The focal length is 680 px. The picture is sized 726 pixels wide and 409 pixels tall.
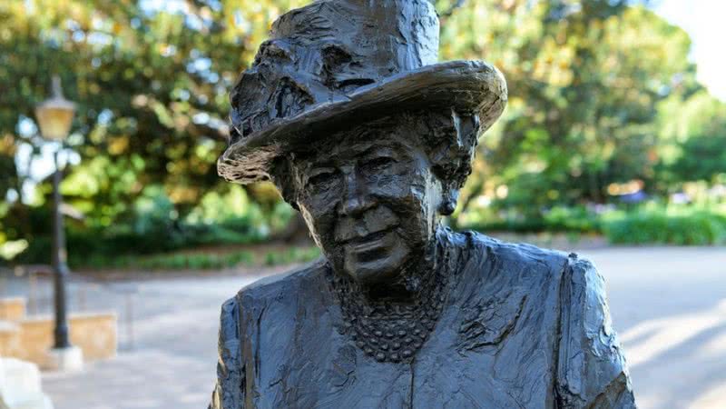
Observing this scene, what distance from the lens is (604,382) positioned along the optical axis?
4.51 feet

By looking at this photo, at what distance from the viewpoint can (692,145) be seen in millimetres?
33656

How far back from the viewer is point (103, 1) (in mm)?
14383

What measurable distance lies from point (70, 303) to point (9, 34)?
604 centimetres

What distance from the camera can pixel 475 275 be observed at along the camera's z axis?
61.8 inches

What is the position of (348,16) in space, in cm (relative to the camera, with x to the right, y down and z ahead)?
(-3, -41, 146)

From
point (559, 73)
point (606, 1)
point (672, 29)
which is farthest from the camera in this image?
point (672, 29)

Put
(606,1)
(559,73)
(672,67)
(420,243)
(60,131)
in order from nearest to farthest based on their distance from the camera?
(420,243) < (60,131) < (559,73) < (606,1) < (672,67)

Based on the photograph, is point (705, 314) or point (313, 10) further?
point (705, 314)

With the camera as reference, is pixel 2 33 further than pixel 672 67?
No

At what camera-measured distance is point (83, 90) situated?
17047mm

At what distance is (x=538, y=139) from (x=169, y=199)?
535 inches

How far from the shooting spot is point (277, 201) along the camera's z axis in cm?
2280

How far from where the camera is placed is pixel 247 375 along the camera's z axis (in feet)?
5.18

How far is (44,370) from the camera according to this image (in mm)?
8008

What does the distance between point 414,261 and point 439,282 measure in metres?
0.10

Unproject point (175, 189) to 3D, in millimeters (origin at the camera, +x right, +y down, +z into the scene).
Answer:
(-6077, -486, 21953)

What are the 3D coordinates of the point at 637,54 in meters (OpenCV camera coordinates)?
(7.77, -4.22, 19.16)

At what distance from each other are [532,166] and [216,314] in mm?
22564

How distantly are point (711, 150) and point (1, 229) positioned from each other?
3209cm

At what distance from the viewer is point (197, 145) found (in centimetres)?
2044

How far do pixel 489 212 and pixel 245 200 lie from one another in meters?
14.0

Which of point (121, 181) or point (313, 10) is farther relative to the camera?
point (121, 181)
